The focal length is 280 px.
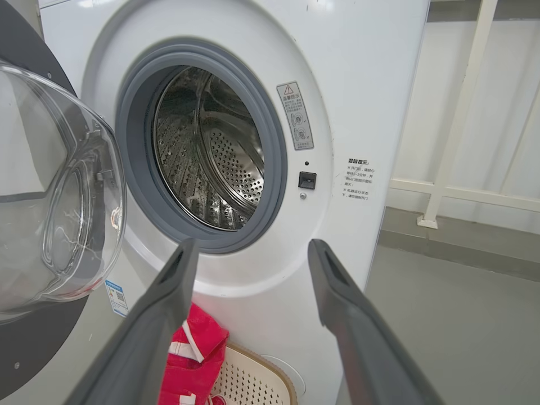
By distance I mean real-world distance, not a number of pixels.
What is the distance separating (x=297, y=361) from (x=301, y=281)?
17.6 cm

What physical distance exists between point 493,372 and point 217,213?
0.81m

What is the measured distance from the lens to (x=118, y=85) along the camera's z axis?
470 millimetres

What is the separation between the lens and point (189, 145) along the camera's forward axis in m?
0.83

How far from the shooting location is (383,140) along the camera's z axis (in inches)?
12.52

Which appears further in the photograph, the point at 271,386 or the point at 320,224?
the point at 271,386

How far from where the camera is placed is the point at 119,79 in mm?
464

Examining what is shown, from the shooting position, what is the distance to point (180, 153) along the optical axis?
79.6 cm

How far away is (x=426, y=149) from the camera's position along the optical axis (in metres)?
1.25

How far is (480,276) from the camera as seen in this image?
3.406 ft

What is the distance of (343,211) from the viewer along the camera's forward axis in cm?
36.0

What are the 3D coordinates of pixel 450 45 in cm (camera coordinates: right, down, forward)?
(67.5, -58.9, 112.3)

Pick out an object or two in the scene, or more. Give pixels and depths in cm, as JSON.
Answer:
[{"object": "steel drum", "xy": [211, 151], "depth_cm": 89.3}]

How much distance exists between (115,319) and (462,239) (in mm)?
1281

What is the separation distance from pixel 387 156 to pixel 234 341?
1.424ft

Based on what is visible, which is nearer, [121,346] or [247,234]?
[121,346]

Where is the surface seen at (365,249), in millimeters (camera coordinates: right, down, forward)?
(122, 61, 364)

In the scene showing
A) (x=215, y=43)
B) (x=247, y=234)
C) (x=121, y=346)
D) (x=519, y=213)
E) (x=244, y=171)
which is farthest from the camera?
(x=519, y=213)
